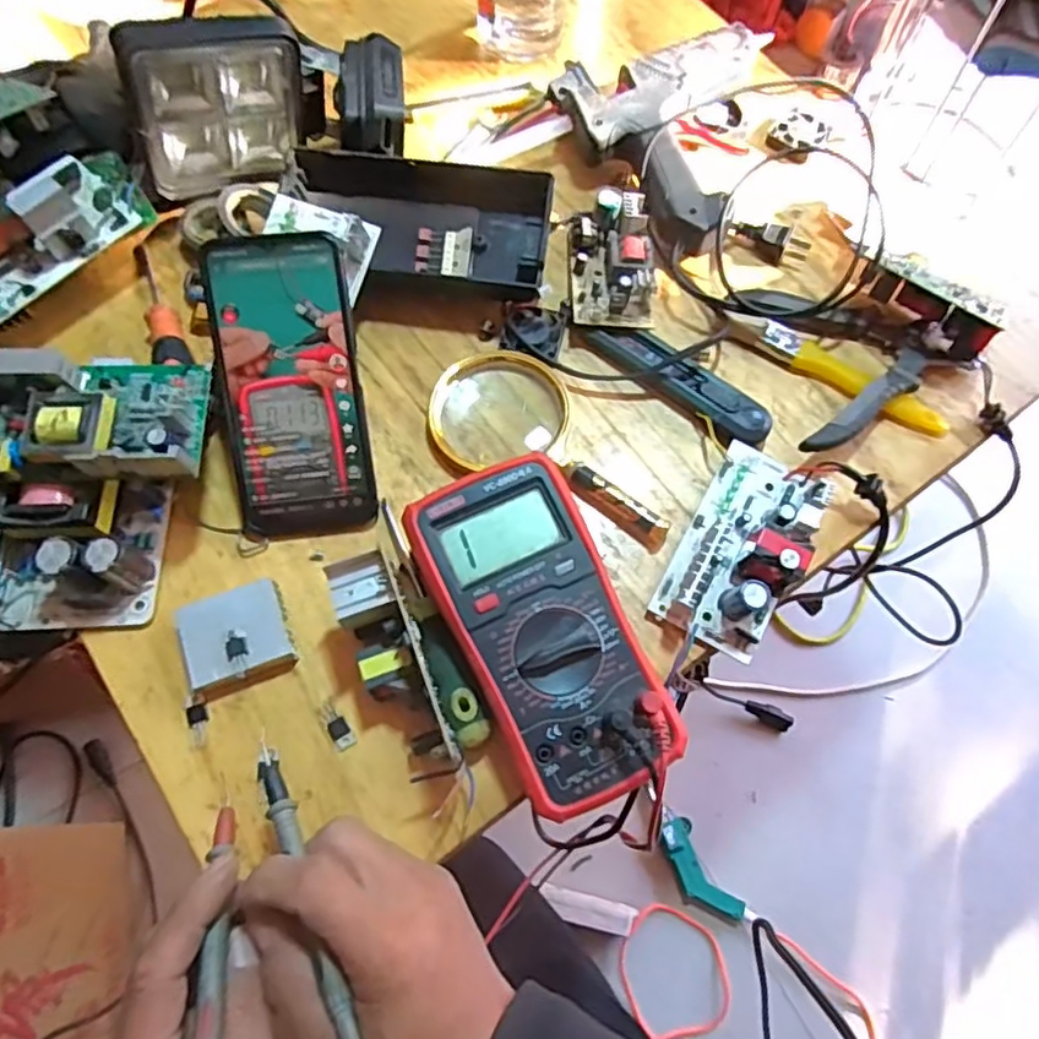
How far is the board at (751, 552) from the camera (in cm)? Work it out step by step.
Opposite edges: (787, 466), (698, 642)
Physical size across the view ≈ 11.7 cm
Size in the image = √((787 - 698)² + (642 - 466)²) = 197 px
Focal length ≈ 720 px
Depth = focal length · physical size / size in the image = 720 · 11.7 / 197 = 42.8 cm
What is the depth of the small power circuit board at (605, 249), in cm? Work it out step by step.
Opposite edges: (608, 187), (613, 327)
Physical size across the view ≈ 9.8 cm
Size in the image = √((613 - 608)² + (327 - 187)²) = 140 px
Depth = focal length · physical size / size in the image = 720 · 9.8 / 140 = 50.4 cm
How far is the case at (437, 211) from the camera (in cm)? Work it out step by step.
Opposite edges: (295, 172), (553, 197)
Physical size across the view ≈ 17.8 cm
Size in the image = √((553 - 295)² + (197 - 172)²) = 259 px
Depth = focal length · physical size / size in the image = 720 · 17.8 / 259 = 49.5 cm
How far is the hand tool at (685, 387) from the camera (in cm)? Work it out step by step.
Opposite edges: (580, 326), (757, 448)
Physical size across the view ≈ 14.2 cm
Size in the image = √((757 - 580)² + (448 - 326)²) = 215 px
Depth = focal length · physical size / size in the image = 720 · 14.2 / 215 = 47.6 cm
